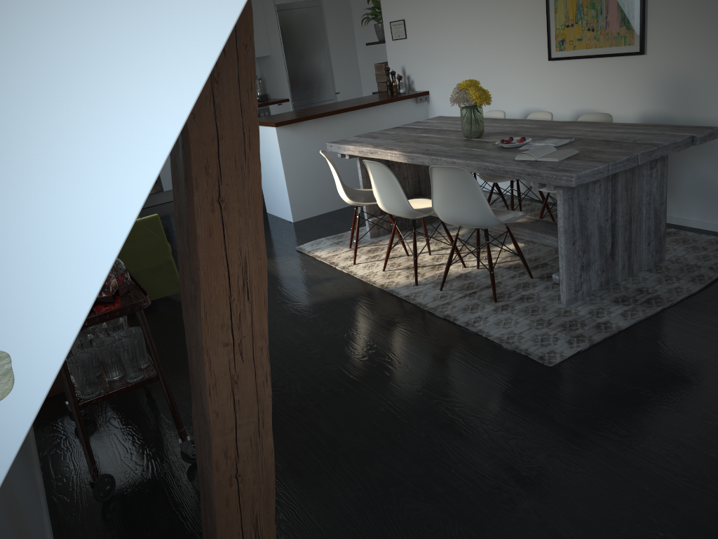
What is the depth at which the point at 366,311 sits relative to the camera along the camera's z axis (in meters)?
3.64

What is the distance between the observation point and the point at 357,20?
26.2 ft

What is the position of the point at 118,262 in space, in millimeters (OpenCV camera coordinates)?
(-955, -26, 2464)

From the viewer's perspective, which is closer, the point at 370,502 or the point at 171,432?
the point at 370,502

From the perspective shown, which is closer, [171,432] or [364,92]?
[171,432]

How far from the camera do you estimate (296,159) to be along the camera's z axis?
562 cm

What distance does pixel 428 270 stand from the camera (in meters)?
4.10

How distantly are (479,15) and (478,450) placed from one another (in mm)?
4121

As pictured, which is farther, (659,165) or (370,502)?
(659,165)

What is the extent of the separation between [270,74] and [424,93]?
2.84 m

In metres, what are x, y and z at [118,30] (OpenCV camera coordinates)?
(-0.24, -0.24, 0.61)

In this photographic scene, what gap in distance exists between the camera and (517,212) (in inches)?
142

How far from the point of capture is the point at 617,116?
441 cm

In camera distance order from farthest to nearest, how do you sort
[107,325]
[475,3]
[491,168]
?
[475,3] > [491,168] > [107,325]

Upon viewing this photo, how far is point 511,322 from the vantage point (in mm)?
3233

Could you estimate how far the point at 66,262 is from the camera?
64cm

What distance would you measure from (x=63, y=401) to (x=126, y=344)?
3.47 ft

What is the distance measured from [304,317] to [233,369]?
7.60ft

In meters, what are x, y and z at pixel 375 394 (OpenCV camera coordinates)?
(0.07, 0.56, 2.78)

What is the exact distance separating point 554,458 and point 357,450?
28.8 inches

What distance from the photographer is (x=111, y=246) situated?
0.66 m

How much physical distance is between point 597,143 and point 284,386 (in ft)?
6.84

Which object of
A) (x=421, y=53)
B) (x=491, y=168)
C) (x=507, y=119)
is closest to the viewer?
(x=491, y=168)
